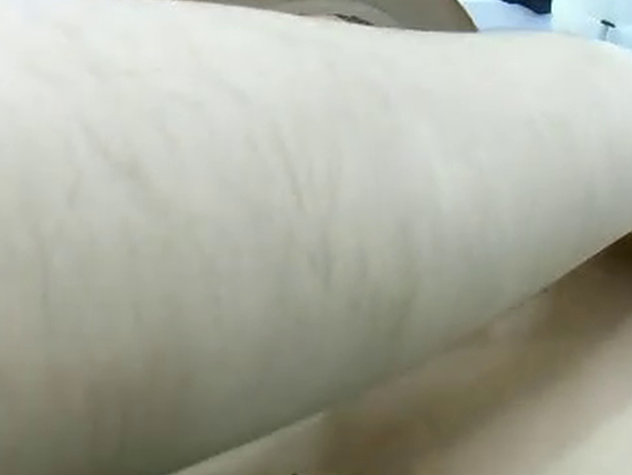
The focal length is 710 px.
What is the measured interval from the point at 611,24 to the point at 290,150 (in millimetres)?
679

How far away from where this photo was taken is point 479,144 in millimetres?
124

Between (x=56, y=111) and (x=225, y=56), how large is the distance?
27 millimetres

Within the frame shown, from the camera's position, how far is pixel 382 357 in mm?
117

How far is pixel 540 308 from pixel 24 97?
0.625 ft

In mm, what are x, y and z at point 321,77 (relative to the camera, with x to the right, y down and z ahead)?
(1, -24, 106)

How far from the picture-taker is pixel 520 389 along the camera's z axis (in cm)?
20.2

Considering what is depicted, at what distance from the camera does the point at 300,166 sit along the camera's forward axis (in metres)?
0.098

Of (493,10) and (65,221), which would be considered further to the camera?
(493,10)

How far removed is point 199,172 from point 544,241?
0.077 m

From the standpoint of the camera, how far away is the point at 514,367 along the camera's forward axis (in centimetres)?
20.9

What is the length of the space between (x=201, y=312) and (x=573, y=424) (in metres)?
0.144

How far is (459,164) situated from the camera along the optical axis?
11.9 centimetres

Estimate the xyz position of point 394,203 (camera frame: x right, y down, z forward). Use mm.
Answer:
(12, -5, 109)

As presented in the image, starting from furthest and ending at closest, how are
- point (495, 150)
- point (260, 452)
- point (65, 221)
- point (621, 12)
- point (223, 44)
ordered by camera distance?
point (621, 12)
point (260, 452)
point (495, 150)
point (223, 44)
point (65, 221)

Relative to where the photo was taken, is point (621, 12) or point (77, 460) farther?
point (621, 12)

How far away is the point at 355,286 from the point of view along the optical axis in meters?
0.105

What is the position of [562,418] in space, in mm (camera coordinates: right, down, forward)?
(73, 51, 194)

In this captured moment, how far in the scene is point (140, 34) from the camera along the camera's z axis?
9.3 cm

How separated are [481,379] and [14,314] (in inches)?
6.20

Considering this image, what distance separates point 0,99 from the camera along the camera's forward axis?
0.077 metres

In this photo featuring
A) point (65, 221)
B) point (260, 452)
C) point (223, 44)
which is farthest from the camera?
point (260, 452)
